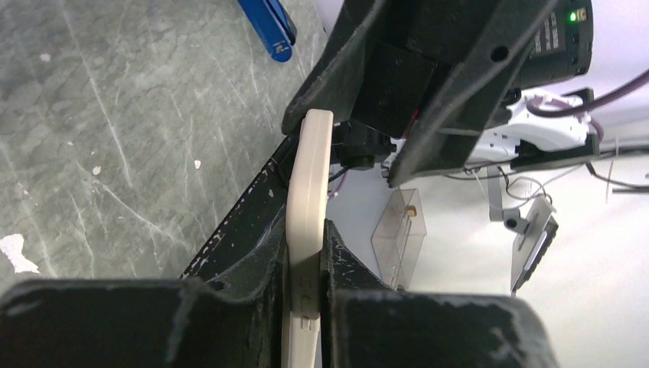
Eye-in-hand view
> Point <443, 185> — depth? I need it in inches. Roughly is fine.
Looking through the camera, point <443, 185> is about 37 inches away.
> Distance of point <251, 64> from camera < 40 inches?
Yes
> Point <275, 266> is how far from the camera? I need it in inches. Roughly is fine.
Point <275, 266> lies at roughly 4 inches from the camera.
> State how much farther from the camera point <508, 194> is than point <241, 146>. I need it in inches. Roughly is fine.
The depth of point <508, 194> exceeds that of point <241, 146> by 15 inches.
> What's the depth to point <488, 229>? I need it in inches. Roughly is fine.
The distance from the camera to point <488, 229> is 41 inches.
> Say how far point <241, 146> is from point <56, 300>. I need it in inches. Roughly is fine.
A string stretched from point <241, 146> to point <56, 300> would measure 17 inches.
